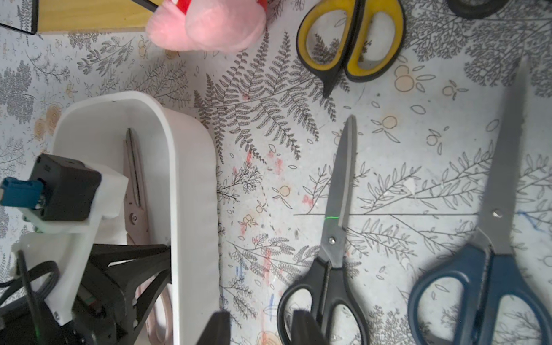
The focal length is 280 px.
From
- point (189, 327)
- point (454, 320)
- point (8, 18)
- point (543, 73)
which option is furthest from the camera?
point (8, 18)

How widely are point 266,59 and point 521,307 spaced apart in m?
0.221

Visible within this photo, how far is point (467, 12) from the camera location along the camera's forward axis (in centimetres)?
16.4

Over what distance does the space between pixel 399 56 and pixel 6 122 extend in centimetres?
58.1

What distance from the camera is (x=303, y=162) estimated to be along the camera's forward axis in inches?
8.61

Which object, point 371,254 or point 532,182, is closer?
point 532,182

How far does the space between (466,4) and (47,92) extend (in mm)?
482

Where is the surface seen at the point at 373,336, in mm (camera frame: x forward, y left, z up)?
(203, -67, -105)

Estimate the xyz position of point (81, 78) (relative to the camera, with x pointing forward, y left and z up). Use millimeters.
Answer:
(343, 247, 112)

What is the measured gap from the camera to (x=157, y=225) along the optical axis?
0.944ft

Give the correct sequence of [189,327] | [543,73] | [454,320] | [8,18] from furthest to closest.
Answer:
1. [8,18]
2. [189,327]
3. [454,320]
4. [543,73]

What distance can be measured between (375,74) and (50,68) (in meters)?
0.431

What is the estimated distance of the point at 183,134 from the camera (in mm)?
204

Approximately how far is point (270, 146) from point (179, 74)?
121 mm

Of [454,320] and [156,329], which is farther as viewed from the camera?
[156,329]

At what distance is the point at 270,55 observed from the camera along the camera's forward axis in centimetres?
22.7

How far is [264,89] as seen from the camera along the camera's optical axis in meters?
0.230

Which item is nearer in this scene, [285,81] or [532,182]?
[532,182]

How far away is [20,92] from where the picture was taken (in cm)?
41.6

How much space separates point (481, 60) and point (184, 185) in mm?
198

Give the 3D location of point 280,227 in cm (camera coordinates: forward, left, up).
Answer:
(23.0, -0.3, -4.1)

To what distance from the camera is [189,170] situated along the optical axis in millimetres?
205

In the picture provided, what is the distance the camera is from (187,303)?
7.85 inches
